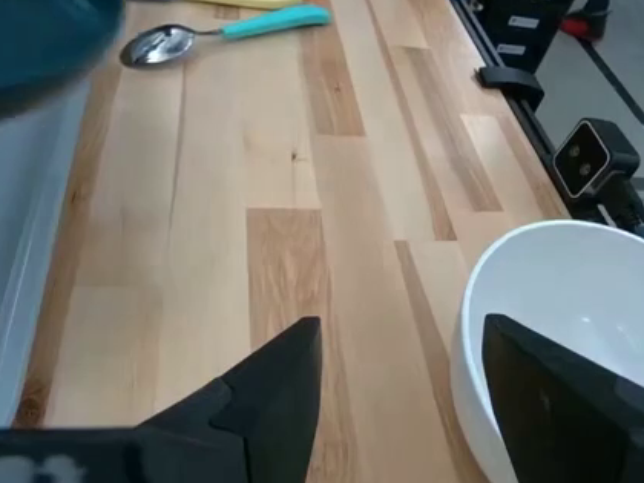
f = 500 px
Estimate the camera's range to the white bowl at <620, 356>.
It's roughly 24.4 cm from the lens.

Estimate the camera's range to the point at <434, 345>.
It's roughly 26.6 cm from the lens.

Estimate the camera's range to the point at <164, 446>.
It's roughly 4.0 cm from the lens.

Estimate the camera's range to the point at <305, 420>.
It's roughly 8.8 cm from the lens.

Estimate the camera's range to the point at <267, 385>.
It's roughly 7.3 cm from the lens.

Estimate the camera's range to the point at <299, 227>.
It's roughly 30.7 cm from the lens.

